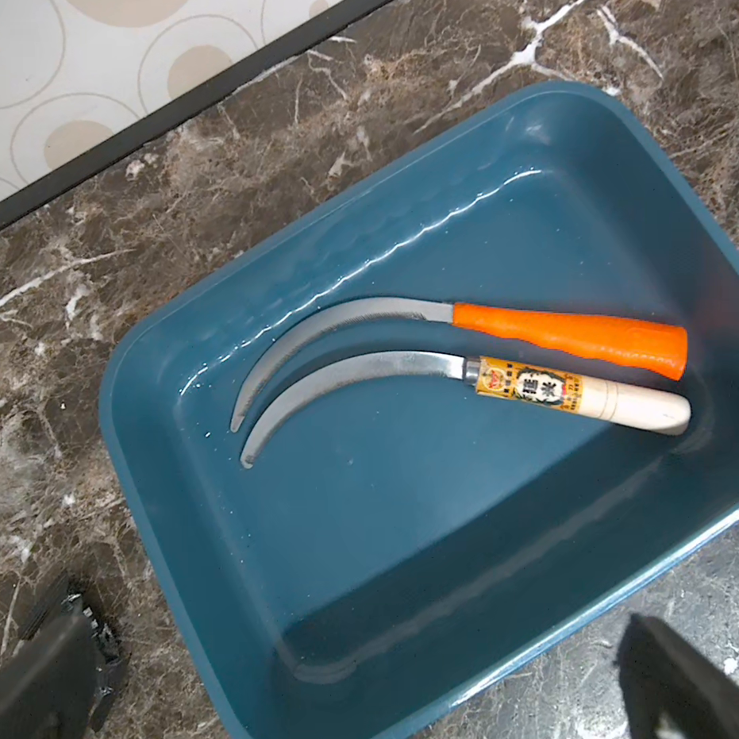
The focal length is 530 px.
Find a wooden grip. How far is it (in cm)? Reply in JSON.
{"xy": [638, 407], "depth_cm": 32.2}
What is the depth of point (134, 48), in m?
0.39
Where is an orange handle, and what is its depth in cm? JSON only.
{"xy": [622, 340], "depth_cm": 33.4}
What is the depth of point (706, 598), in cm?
32.5
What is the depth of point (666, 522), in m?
0.29
